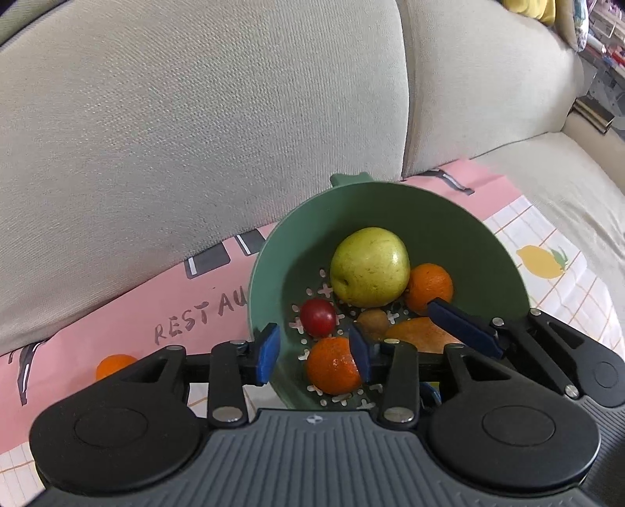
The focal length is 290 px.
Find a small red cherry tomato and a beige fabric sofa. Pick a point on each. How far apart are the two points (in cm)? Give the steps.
Small red cherry tomato: pixel (317, 317), depth ≈ 21.7 cm
Beige fabric sofa: pixel (195, 137), depth ≈ 21.6 cm
Gap in the image plane ≈ 18.0 cm
Depth gap = 21.7 - 21.6 = 0.1 cm
Total distance = √(gap in the image plane² + depth gap²) = √(18.0² + 0.1²) = 18.0 cm
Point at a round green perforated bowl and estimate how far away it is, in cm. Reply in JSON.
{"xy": [449, 218], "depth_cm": 21.9}
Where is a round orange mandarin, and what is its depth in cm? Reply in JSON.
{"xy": [332, 371], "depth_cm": 18.2}
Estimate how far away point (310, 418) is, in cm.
6.0
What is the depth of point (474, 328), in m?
0.14
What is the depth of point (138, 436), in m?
0.05
